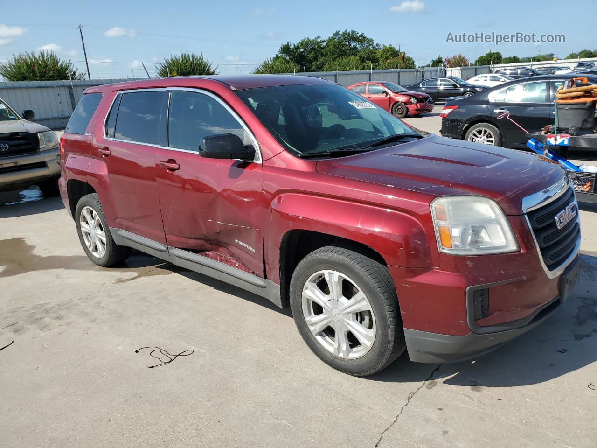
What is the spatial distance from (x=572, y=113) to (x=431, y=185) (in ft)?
15.2

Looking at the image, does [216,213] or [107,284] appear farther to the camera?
[107,284]

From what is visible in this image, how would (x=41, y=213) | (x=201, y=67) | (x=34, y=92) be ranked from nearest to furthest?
(x=41, y=213)
(x=34, y=92)
(x=201, y=67)

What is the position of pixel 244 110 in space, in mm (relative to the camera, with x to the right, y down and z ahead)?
(-384, -803, 3531)

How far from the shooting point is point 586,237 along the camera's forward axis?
17.3ft

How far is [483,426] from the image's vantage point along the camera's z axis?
2580mm

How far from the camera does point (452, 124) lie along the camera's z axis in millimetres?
9914

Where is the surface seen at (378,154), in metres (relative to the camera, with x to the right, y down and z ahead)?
(0.53, -0.46, 3.32)

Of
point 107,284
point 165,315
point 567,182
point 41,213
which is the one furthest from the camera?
point 41,213

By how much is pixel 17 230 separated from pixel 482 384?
6594 millimetres

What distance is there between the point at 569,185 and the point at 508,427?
1.68 m

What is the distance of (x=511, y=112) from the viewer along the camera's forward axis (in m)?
9.34

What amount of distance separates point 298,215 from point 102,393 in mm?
1628

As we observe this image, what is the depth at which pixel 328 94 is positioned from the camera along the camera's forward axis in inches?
162

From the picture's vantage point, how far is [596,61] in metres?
44.9

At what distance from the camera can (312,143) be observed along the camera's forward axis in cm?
345

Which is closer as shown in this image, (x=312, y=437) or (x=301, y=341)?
(x=312, y=437)

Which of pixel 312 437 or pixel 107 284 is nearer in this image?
pixel 312 437

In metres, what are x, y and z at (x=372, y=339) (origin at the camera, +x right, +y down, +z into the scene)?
(0.43, 0.66, 2.88)

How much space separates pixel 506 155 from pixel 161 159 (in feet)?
8.53

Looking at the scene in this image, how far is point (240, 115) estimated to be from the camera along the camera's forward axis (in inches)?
139

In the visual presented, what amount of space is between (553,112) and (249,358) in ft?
26.1

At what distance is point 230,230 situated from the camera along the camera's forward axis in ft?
11.7
